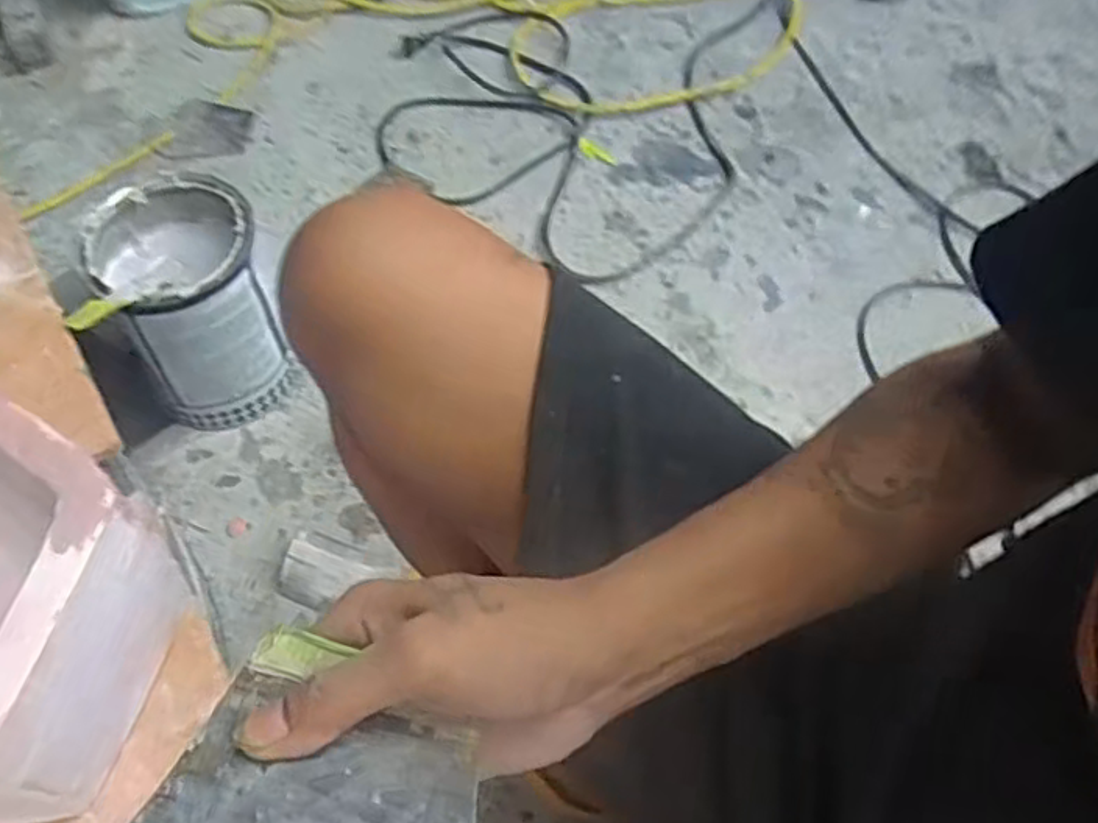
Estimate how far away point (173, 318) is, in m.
0.780
